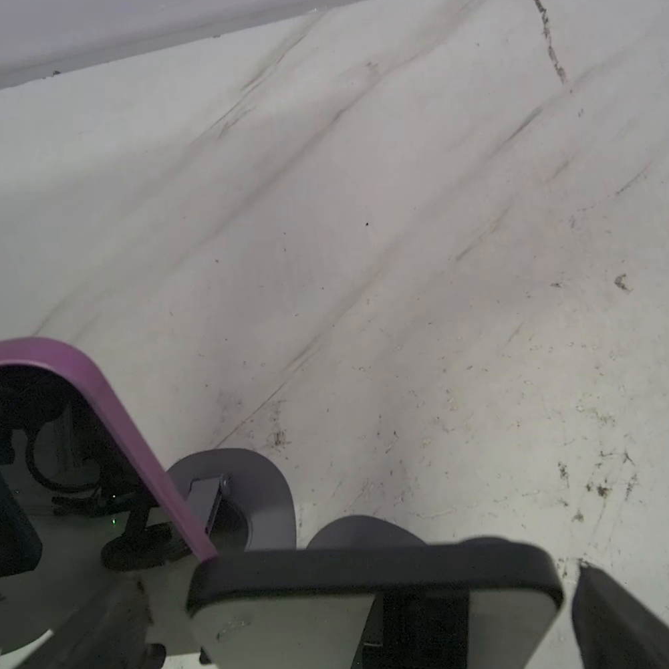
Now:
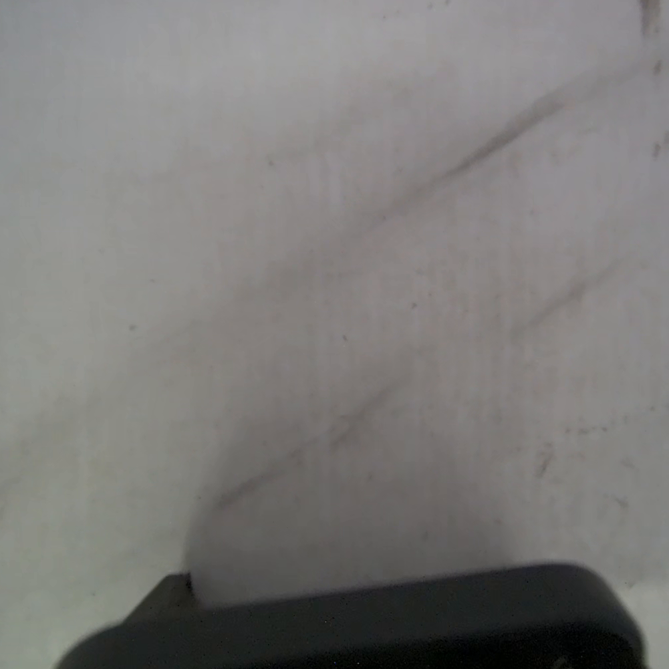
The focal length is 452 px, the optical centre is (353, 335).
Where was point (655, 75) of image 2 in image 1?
[570, 94]
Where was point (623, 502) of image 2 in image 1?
[609, 231]
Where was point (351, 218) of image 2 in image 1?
[480, 160]
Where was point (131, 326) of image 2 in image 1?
[415, 208]
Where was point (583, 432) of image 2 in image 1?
[584, 210]
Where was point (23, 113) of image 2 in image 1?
[371, 154]
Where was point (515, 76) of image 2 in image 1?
[523, 106]
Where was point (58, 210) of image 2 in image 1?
[386, 179]
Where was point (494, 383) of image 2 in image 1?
[545, 200]
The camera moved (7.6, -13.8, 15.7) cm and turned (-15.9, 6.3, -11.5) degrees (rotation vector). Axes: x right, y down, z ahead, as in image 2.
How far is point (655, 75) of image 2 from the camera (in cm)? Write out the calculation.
Same point in image 1: (570, 94)
Lens distortion: small, but non-square pixels can throw off triangulation
Depth by eye ≈ 9.8 cm
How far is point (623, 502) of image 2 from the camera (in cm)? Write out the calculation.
Same point in image 1: (609, 231)
Lens distortion: small, but non-square pixels can throw off triangulation
Depth by eye ≈ 10.4 cm
